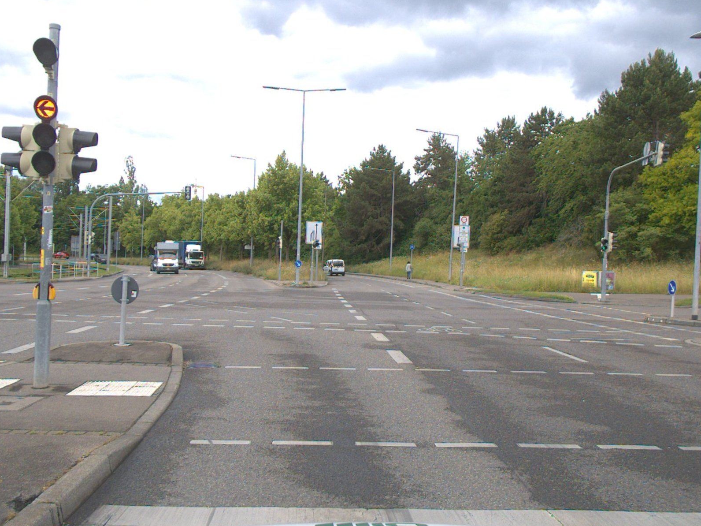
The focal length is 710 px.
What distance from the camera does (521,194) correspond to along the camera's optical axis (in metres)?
70.3

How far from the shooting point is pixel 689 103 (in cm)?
5257

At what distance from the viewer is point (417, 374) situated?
975 cm

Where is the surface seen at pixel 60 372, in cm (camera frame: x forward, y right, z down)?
(898, -370, 133)

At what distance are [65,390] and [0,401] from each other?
71 centimetres

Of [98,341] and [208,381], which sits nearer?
[208,381]

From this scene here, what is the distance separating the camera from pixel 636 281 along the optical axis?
38484 mm

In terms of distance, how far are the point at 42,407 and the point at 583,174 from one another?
60.1 metres

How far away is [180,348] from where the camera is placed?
10926 mm

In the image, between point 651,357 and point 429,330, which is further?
point 429,330

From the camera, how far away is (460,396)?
8.20 m

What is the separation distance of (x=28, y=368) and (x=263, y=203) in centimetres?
5188

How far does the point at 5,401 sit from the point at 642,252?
48541 mm

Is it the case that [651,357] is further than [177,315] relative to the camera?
No

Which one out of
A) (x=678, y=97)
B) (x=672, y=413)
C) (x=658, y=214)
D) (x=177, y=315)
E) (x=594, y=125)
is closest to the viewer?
(x=672, y=413)

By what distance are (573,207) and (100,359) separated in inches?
2227

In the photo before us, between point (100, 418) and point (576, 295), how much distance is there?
32665 mm

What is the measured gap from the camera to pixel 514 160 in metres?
73.2

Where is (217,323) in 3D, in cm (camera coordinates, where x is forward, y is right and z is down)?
(1698, -319, 138)

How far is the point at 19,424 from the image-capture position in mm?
6242

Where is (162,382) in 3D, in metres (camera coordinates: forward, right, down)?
(8.51, -2.26, 1.37)

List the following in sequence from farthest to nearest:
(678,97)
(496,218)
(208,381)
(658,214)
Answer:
(496,218), (678,97), (658,214), (208,381)

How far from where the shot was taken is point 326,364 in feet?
34.4
